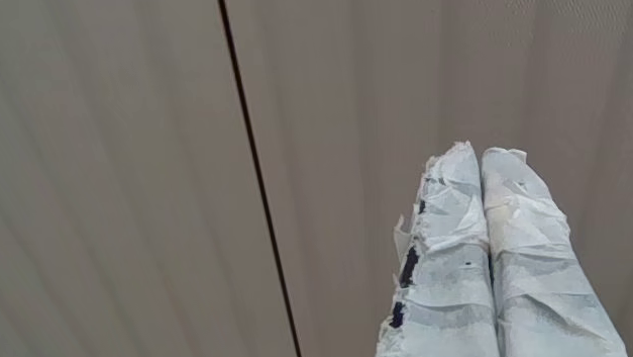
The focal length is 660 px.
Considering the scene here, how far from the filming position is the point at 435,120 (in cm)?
36.0

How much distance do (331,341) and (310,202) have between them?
0.143 metres

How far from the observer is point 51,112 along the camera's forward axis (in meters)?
0.400

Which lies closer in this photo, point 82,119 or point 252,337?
point 82,119

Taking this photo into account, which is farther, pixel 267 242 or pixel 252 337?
pixel 252 337

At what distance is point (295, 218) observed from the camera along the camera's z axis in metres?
0.424

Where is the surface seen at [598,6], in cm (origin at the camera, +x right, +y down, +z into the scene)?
(13.5, -8.3, 30.3)

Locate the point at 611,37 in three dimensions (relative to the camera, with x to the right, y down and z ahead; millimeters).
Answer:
(146, -70, 311)

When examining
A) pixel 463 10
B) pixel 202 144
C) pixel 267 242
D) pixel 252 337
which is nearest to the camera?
pixel 463 10

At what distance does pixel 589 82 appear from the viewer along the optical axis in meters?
0.328

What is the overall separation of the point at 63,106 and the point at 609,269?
13.68 inches

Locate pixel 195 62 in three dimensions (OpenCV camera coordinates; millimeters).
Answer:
(-61, -60, 361)

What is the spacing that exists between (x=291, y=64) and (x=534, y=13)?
0.414 feet

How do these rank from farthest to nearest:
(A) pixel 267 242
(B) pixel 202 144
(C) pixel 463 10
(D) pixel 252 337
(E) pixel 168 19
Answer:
(D) pixel 252 337 → (A) pixel 267 242 → (B) pixel 202 144 → (E) pixel 168 19 → (C) pixel 463 10

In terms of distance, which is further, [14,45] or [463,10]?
[14,45]

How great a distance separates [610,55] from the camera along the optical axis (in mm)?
317

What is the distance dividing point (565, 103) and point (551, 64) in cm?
2.6

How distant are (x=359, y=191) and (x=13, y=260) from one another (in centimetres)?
25.7

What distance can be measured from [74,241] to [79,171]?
0.066m

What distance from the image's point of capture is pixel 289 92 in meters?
0.364

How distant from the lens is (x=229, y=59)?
356mm

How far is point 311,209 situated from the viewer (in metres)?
0.418

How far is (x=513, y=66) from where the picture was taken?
33.0 cm
